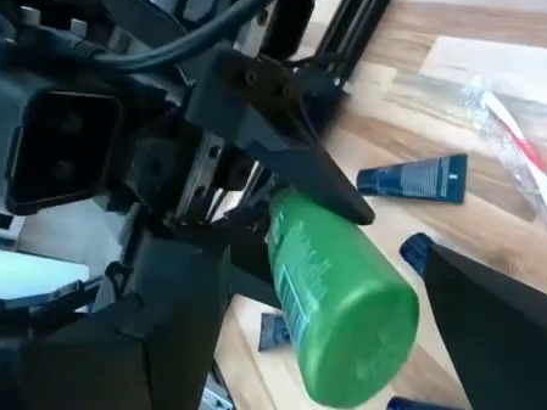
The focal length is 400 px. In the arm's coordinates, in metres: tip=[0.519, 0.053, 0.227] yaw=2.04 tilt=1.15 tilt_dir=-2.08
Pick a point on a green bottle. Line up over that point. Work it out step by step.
Green bottle: at (351, 307)
Going straight down, the gripper lands at: (329, 260)
Error right in the picture ≈ 0.010 m
Error up in the picture ≈ -0.015 m
Picture right, in the arm's axes = (cos(yaw), sin(yaw)) = (cos(2.04), sin(2.04)) = (-0.452, 0.892)
Picture up, in the arm's axes = (-sin(yaw), cos(yaw)) = (-0.892, -0.452)
Move = error right * picture right + error up * picture up = 0.010 * (-0.452, 0.892) + (-0.015) * (-0.892, -0.452) = (0.009, 0.016) m
Goal = tip + move = (0.519, 0.053) + (0.009, 0.016) = (0.528, 0.069) m
Length of the move = sqrt(0.009^2 + 0.016^2) = 0.018 m
Lined up before the move (within 0.02 m)? 0.018 < 0.02, so yes
